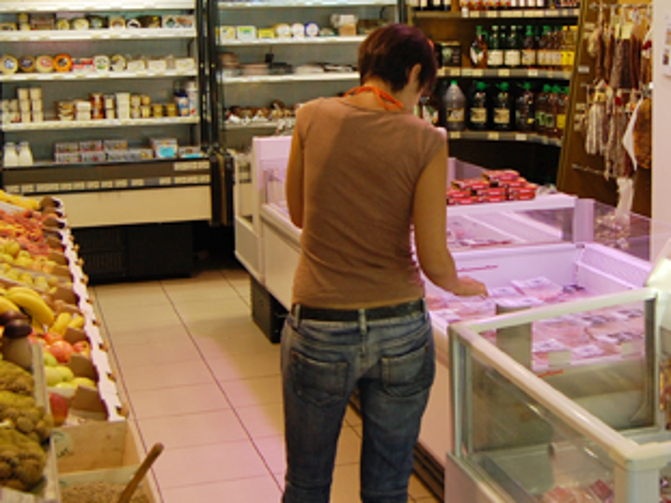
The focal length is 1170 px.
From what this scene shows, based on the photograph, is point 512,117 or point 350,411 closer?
point 350,411

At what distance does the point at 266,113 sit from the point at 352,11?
102 cm

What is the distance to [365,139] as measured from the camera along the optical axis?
3.03 metres

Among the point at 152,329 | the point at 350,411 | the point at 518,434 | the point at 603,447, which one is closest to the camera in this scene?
the point at 603,447

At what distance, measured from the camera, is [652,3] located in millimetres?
6909

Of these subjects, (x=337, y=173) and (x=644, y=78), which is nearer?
(x=337, y=173)

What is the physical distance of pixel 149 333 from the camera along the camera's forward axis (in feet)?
22.5

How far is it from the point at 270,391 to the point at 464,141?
4.44 m

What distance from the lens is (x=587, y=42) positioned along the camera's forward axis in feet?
25.4

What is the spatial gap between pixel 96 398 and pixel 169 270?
15.0ft

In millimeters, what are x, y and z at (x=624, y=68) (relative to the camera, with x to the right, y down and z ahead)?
(1828, -1156, 7229)

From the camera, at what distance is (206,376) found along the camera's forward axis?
19.8 feet

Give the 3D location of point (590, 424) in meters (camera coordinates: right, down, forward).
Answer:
(0.53, 0.36, 2.45)

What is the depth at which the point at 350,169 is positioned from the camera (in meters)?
3.05

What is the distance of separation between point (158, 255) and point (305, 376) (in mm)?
5153

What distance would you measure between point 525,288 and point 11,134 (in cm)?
491

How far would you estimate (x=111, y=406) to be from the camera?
3653 mm

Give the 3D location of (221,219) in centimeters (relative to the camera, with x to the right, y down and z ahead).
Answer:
(-80, -23, 835)

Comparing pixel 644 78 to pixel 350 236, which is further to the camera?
pixel 644 78

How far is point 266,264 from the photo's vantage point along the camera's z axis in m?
6.34

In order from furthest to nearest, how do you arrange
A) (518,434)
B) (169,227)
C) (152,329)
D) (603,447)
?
(169,227)
(152,329)
(518,434)
(603,447)

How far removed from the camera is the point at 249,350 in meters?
6.45

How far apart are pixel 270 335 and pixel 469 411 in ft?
11.3
